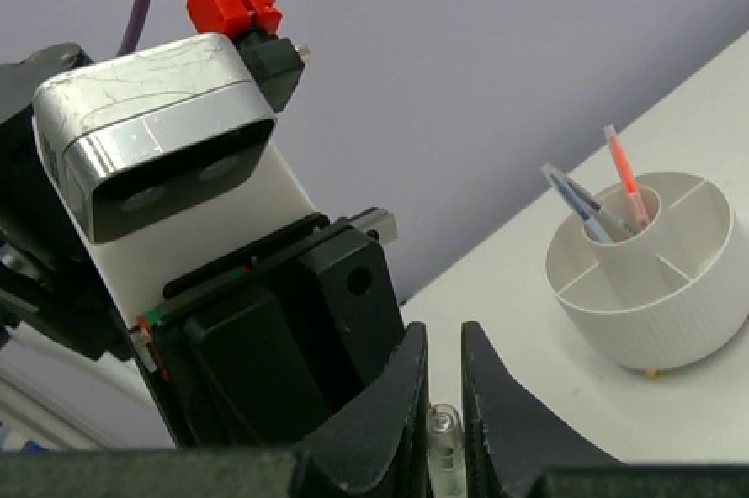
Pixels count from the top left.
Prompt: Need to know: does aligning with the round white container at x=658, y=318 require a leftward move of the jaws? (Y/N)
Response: N

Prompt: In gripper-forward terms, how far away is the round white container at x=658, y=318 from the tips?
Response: 171 millimeters

